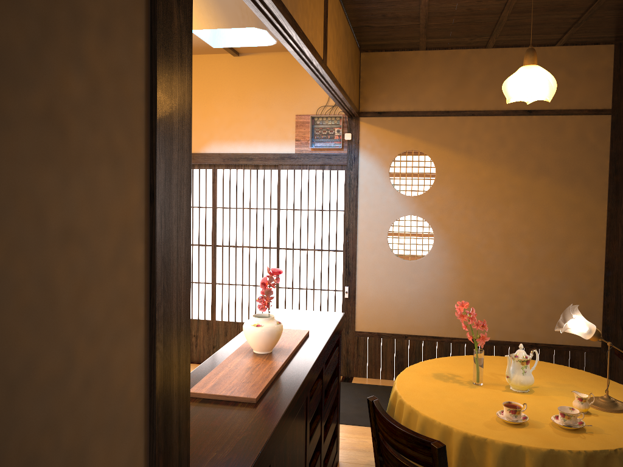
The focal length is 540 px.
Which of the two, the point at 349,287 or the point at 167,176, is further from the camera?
the point at 349,287

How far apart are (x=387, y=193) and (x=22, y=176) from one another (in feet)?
14.3

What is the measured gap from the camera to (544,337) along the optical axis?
4.77 meters

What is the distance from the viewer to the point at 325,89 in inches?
144

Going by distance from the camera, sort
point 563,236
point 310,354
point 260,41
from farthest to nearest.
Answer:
1. point 563,236
2. point 260,41
3. point 310,354

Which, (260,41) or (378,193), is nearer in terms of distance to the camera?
(260,41)

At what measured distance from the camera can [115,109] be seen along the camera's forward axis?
1000 millimetres

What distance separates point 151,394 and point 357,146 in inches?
160

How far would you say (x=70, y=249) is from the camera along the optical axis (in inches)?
34.7

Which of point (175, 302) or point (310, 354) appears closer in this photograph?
point (175, 302)

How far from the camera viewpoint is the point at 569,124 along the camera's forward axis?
15.3 ft

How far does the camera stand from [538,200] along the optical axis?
4724 mm

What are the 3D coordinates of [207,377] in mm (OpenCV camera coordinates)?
(-421, 643, 2175)

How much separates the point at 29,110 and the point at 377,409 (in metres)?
1.62

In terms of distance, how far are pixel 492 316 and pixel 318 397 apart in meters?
2.68

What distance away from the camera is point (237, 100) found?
5204mm

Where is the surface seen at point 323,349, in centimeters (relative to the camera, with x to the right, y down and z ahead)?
(6, 66, 269)

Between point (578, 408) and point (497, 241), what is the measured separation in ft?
7.66

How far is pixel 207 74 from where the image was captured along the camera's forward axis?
5.25 meters

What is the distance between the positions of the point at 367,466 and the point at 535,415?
50.6 inches

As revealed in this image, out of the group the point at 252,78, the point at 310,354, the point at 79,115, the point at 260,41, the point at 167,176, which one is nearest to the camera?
the point at 79,115

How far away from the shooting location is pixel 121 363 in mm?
1045

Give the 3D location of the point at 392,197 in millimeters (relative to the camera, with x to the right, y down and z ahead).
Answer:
(748, -184, 4964)
